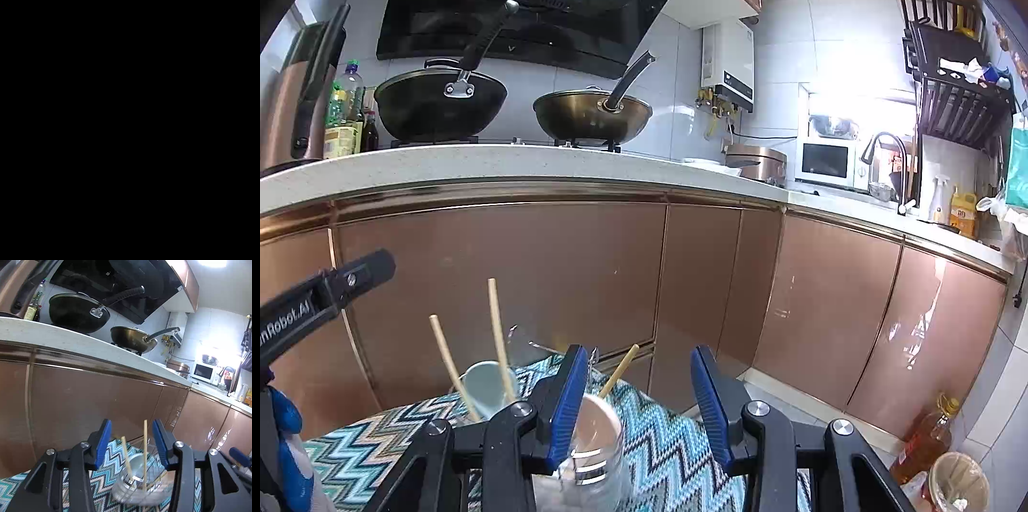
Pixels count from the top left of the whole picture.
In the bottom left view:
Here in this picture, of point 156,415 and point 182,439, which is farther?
point 182,439

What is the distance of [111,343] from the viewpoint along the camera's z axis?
37.16 inches

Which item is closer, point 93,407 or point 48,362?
point 48,362

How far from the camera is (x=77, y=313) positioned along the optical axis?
0.374 metres

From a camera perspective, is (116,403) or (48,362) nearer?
(48,362)

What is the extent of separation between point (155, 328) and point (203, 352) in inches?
30.91

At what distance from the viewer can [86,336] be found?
240 mm

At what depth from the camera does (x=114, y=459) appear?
0.340 meters

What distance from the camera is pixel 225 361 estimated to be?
1157mm

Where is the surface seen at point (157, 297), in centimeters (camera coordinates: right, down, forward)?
(24.2, -71.4, 73.7)

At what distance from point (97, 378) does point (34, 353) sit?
17.5cm

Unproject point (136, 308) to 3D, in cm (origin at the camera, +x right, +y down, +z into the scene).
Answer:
(8.2, -66.1, 85.3)

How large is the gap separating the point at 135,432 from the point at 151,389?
0.224 metres

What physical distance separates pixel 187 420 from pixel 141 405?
765 millimetres

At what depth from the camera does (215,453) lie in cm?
5.7

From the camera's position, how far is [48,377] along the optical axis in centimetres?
21.7

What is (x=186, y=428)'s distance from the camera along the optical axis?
1.000m

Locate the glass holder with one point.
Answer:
(134,491)
